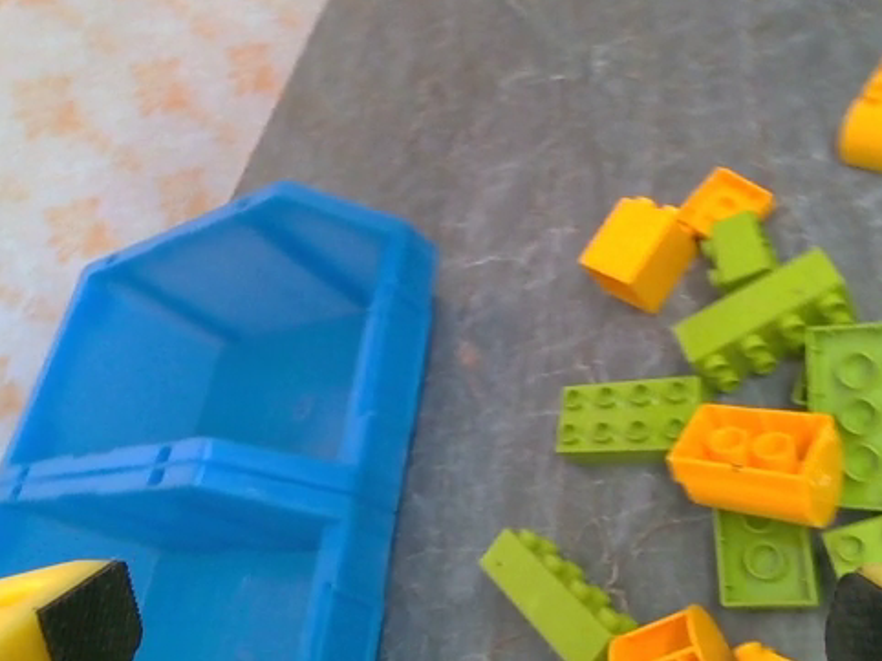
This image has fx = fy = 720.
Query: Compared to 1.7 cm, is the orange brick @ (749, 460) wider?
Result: Yes.
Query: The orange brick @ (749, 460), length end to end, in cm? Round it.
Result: 6 cm.
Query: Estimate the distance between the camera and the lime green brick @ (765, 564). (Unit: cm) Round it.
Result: 26 cm.
